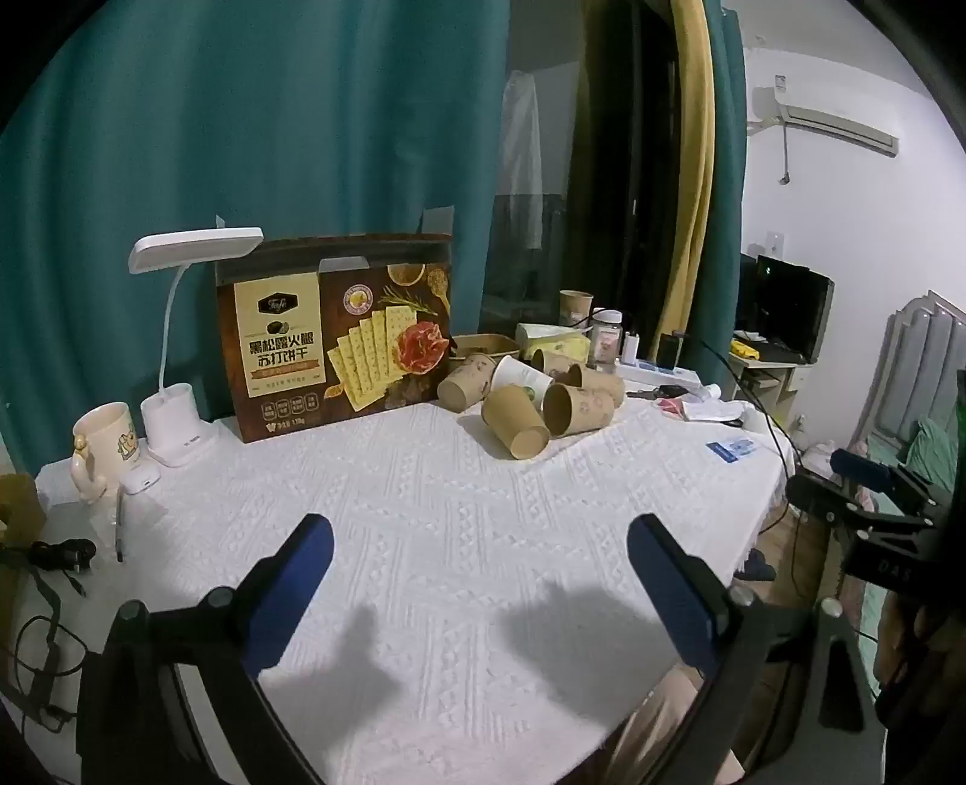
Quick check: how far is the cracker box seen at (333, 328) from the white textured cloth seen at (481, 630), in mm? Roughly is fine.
389

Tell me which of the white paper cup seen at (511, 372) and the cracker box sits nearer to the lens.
cracker box

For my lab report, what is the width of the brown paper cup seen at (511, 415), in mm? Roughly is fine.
58

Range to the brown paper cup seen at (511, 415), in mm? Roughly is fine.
450

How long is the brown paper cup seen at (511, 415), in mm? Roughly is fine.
98

